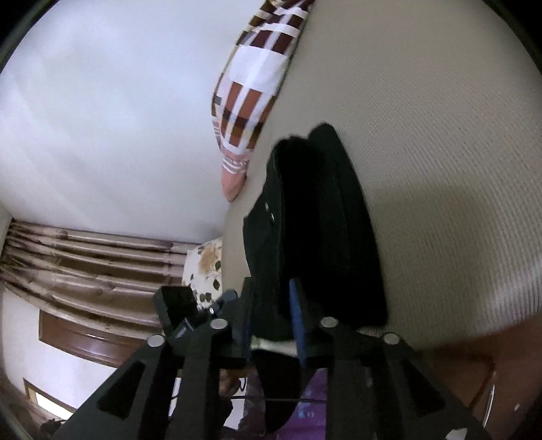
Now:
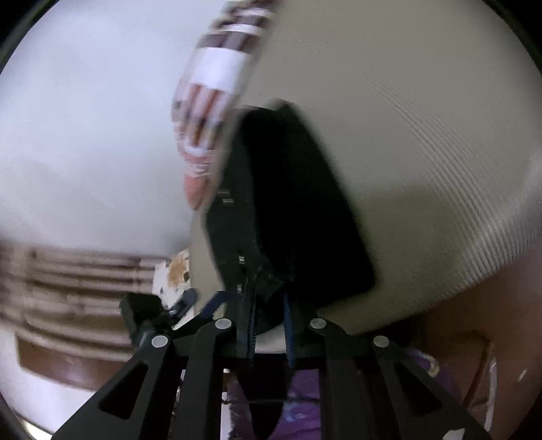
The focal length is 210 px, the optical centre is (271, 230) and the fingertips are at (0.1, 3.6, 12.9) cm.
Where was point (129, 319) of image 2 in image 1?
[162, 311]
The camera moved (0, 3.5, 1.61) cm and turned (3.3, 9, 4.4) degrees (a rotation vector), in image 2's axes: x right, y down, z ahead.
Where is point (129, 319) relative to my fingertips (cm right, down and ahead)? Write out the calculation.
In image 1: (162, 311)
Lens distortion: too large to triangulate
Estimated depth ≈ 24.5 cm
Right of the camera ≈ -21.6 cm
Down from the camera ≈ 13.6 cm
Offset = (right, down, depth) - fingertips = (-21.6, 13.6, 24.5) - (0.1, 3.6, 12.9) = (-21.7, 10.0, 11.6) cm
If I closed now, would that point be between the fingertips? no
